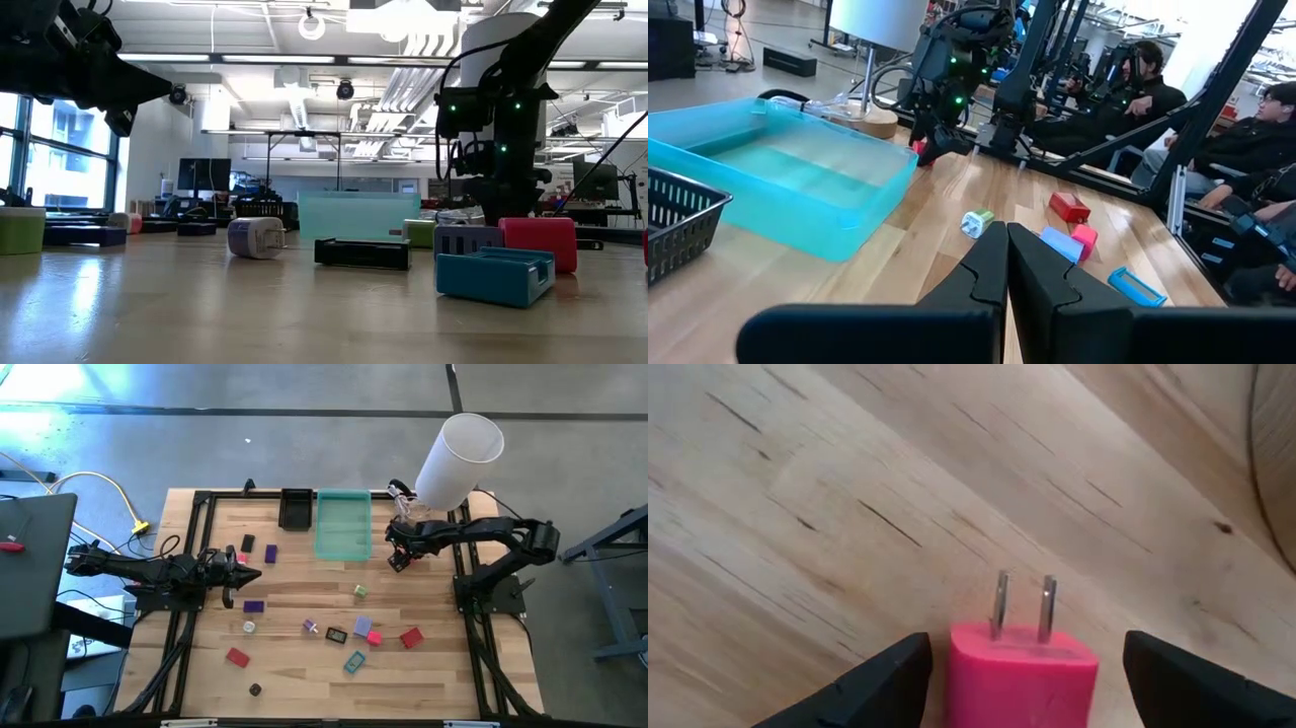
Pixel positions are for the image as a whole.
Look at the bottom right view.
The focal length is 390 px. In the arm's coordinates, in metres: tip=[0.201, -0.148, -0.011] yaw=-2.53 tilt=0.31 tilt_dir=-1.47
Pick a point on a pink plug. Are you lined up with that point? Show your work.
Pink plug: at (1019, 705)
Where the gripper would land: (1034, 646)
Gap right in the image ≈ -0.010 m
Gap up in the image ≈ -0.006 m
Image right, in the arm's axes = (cos(yaw), sin(yaw)) = (cos(-2.53), sin(-2.53)) = (-0.819, -0.574)
Image up, in the arm's axes = (-sin(yaw), cos(yaw)) = (0.574, -0.819)
Move = gap right · image right + gap up · image up = -0.010 · (-0.819, -0.574) + (-0.006) · (0.574, -0.819) = (0.005, 0.011) m
Goal = tip + move = (0.201, -0.148) + (0.005, 0.011) = (0.206, -0.137) m
Length of the move = √(0.005² + 0.011²) = 0.012 m
Lined up (within 0.02 m)? 0.012 < 0.02, so yes
